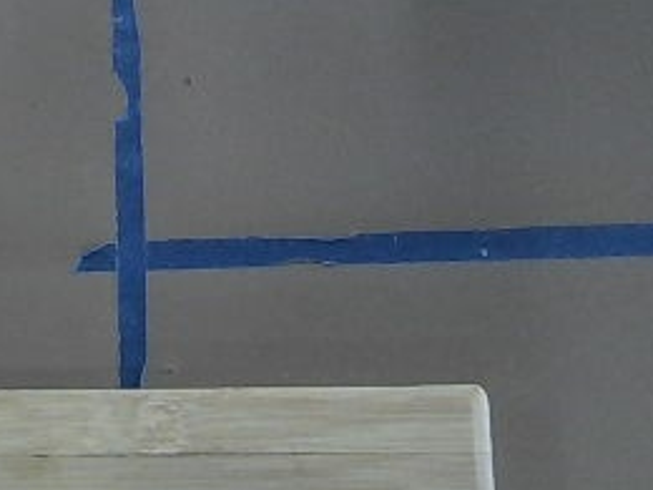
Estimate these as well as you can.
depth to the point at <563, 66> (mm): 365
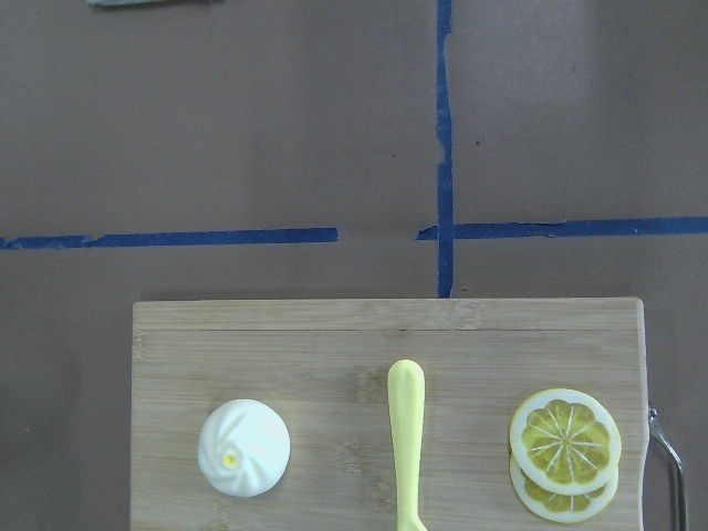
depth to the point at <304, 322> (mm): 334
